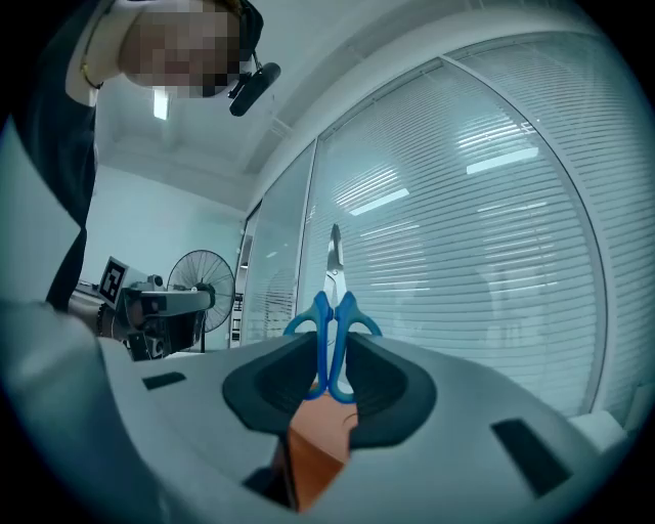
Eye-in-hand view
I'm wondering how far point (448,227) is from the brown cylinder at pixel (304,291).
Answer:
The camera can't see the brown cylinder from here.
Please give distance of point (383,132) from the pedestal fan at pixel (203,282).
Answer:
1.733 meters
Quick check: how far is point (232,344) from point (360,253)?
Answer:
2.343 meters
